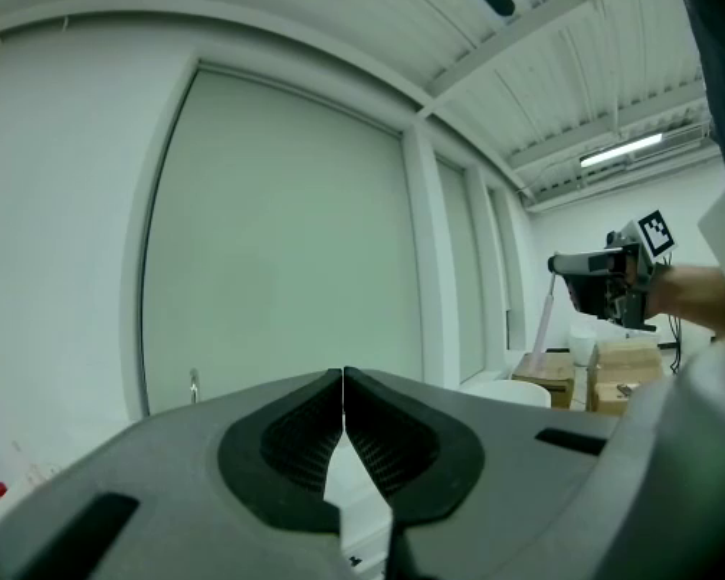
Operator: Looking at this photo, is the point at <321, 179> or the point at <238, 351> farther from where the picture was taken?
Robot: point at <321, 179>
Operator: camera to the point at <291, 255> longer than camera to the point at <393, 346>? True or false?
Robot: false
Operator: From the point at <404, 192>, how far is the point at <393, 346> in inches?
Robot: 43.1
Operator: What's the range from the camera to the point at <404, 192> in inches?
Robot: 60.1
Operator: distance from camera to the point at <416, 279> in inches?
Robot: 59.4
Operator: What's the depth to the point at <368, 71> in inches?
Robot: 40.2
